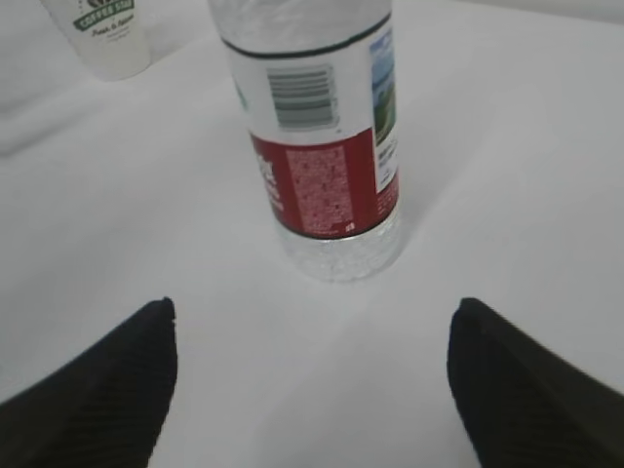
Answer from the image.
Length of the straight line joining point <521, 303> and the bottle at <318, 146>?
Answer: 0.117 m
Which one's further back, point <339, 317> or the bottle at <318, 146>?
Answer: point <339, 317>
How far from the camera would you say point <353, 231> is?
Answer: 0.206 m
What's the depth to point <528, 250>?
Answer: 0.234 m
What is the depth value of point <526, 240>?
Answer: 0.238 m
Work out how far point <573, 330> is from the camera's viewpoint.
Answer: 0.200 m
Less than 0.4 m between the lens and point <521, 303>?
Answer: yes
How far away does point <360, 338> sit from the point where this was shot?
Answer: 0.211 m
